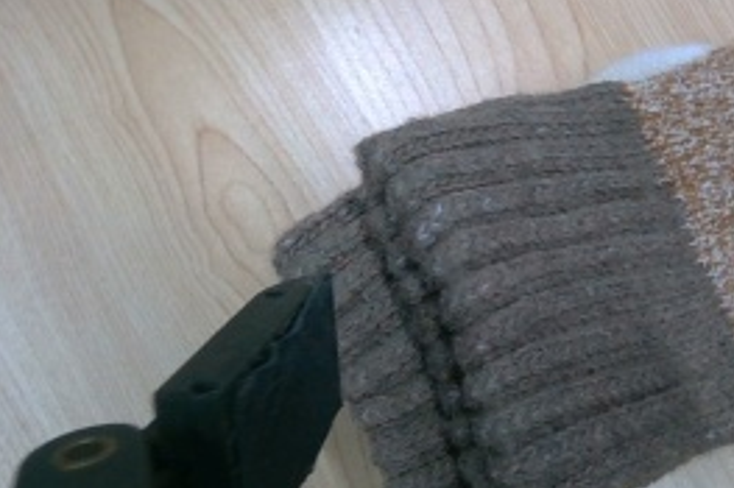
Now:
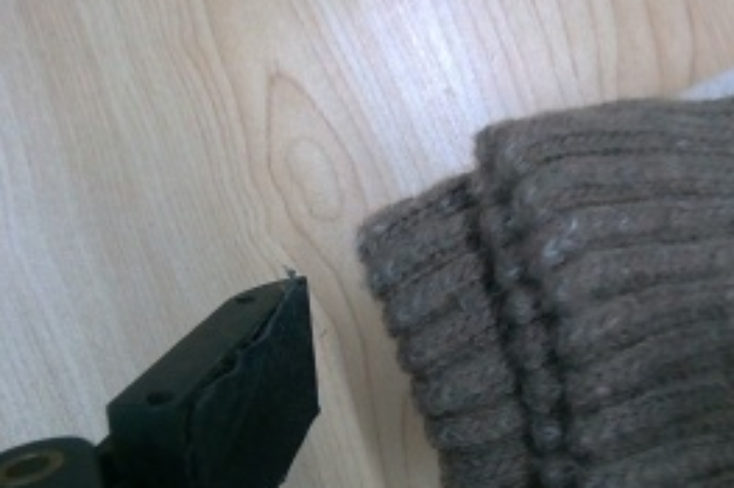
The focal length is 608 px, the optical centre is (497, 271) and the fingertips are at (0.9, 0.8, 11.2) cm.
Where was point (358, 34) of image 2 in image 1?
[274, 83]
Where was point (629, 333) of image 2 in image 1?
[502, 295]
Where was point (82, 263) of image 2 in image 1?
[43, 323]
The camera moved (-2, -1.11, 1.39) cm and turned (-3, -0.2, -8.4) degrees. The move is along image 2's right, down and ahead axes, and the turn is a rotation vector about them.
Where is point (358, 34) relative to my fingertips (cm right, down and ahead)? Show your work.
Same point in image 1: (274, 83)
Lens distortion: small
Corrected for the turn = (274, 83) rotated by (3, 0.2, 8.4) degrees = (305, 17)
Shift in x = 305 - 358 = -53 px
Pixels from centre = 305 - 497 = -192 px
Depth = (focal length · move right - pixels from centre · move ahead) / shift = (608 · (-2) - (-192) · 1.39) / (-53) = (-1216 - (-266.88)) / (-53) = -949.12 / (-53) = 17.9 cm
Right of the camera = (x - centre x) · depth / focal length = (358 - 497) · 17.9 / 608 = -4.1 cm
Down from the camera = (y - centre y) · depth / focal length = (34 - 271) · 17.9 / 608 = -7.0 cm
Offset = (right, down, depth) - fingertips = (-4.1, -7.0, 17.9) - (0.9, 0.8, 11.2) = (-5.0, -7.8, 6.7) cm
Between the fingers? no
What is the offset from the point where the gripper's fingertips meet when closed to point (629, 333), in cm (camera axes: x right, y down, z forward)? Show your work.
Same point in image 1: (502, 295)
Lens distortion: small
Corrected for the turn = (502, 295) rotated by (3, 0.2, 8.4) degrees = (503, 264)
Shift in x = 503 - 629 = -126 px
Pixels from centre = 503 - 497 = 6 px
Depth = (focal length · move right - pixels from centre · move ahead) / shift = (608 · (-2) - 6 · 1.39) / (-126) = (-1216 - 8.34) / (-126) = -1224.34 / (-126) = 9.7 cm
Right of the camera = (x - centre x) · depth / focal length = (629 - 497) · 9.7 / 608 = 2.1 cm
Down from the camera = (y - centre y) · depth / focal length = (333 - 271) · 9.7 / 608 = 1.0 cm
Offset = (right, down, depth) - fingertips = (2.1, 1.0, 9.7) - (0.9, 0.8, 11.2) = (1.2, 0.2, -1.5) cm
Between the fingers? yes
